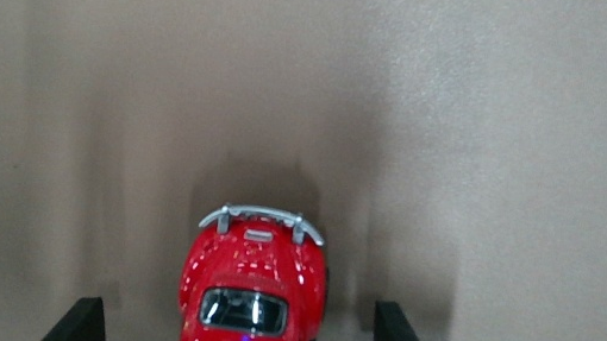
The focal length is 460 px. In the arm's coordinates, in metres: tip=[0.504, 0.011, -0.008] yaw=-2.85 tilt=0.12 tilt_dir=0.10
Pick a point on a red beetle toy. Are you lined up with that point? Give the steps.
Red beetle toy: at (246, 324)
Where the gripper would land: (243, 312)
Gap right in the picture ~ 0.008 m
Gap up in the picture ~ 0.015 m, ignoring height (the point only appears below the landing spot because of the viewpoint)
Picture right, in the arm's axes = (cos(yaw), sin(yaw)) = (cos(-2.85), sin(-2.85)) = (-0.958, -0.287)
Picture up, in the arm's axes = (-sin(yaw), cos(yaw)) = (0.287, -0.958)
Move = gap right * picture right + gap up * picture up = 0.008 * (-0.958, -0.287) + 0.015 * (0.287, -0.958) = (-0.003, -0.017) m
Goal = tip + move = (0.504, 0.011) + (-0.003, -0.017) = (0.501, -0.006) m
Length of the move = sqrt((-0.003)**2 + (-0.017)**2) = 0.017 m
Lined up (within 0.02 m)? 0.017 < 0.02, so yes
